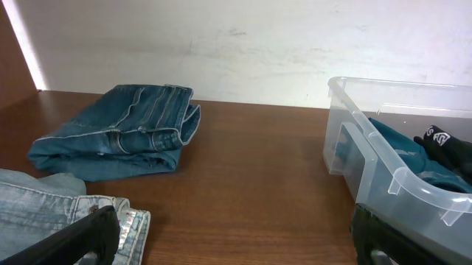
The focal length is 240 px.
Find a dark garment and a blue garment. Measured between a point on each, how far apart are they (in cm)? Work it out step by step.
Dark garment: at (450, 151), depth ~ 32.5 cm
Blue garment: at (120, 142), depth ~ 34.7 cm
Offset in the image plane ~ 46.2 cm
Depth offset = 34.7 - 32.5 = 2.2 cm
Total distance = sqrt(offset in the image plane**2 + depth offset**2) = sqrt(46.2**2 + 2.2**2) = 46.3 cm
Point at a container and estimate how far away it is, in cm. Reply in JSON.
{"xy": [410, 106], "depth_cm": 41.2}
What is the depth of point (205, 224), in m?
0.295
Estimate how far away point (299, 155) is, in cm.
43.3
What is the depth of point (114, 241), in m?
0.092
